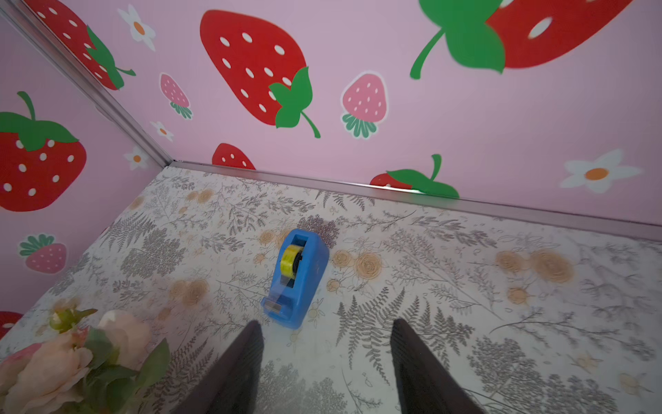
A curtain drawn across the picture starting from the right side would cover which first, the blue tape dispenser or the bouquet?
the blue tape dispenser
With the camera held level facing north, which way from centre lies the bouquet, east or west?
west
